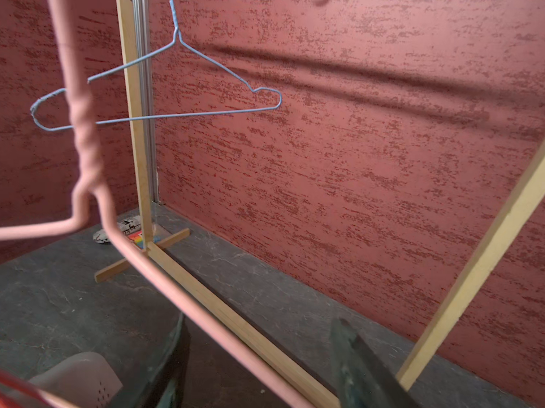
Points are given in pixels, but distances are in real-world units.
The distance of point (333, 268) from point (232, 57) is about 553 millimeters.
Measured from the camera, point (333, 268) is 636 millimeters away.
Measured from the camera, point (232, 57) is 581 millimeters away.
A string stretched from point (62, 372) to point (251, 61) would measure 622 millimeters.
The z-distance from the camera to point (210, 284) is 615 millimeters.
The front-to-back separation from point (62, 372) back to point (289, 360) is 140 millimeters.
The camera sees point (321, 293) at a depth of 673 millimeters.
